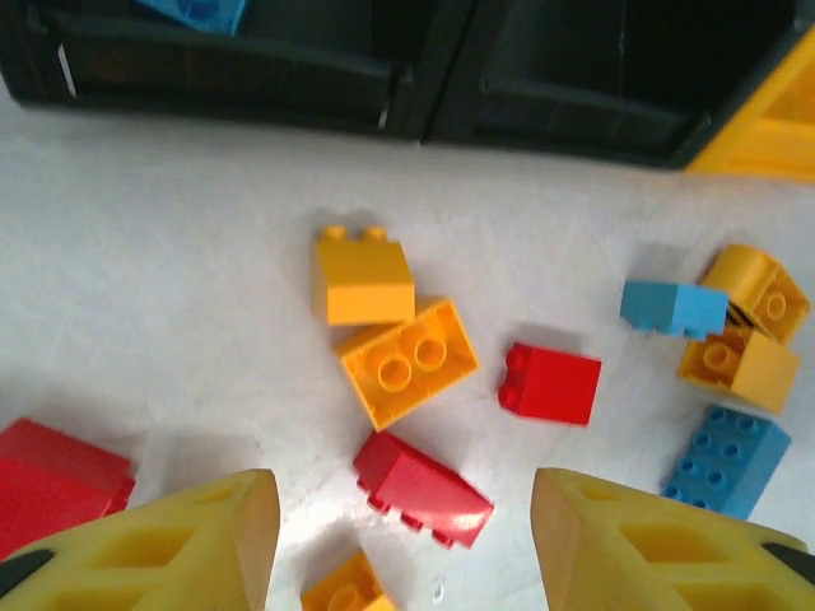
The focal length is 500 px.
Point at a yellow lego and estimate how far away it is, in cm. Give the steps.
Position in the image: (363, 285)
Opposite edges: (311, 276), (410, 273)
Apparent span = √((410 − 311)² + (276 − 273)²) = 99 px
True span ≈ 3.6 cm
Distance = focal length × true span ÷ apparent span = 500 × 3.6 ÷ 99 = 18.2 cm
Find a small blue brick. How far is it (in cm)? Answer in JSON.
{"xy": [734, 452], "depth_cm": 24.8}
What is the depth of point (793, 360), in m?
0.245
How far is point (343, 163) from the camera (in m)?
0.196
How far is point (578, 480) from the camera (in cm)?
8.2
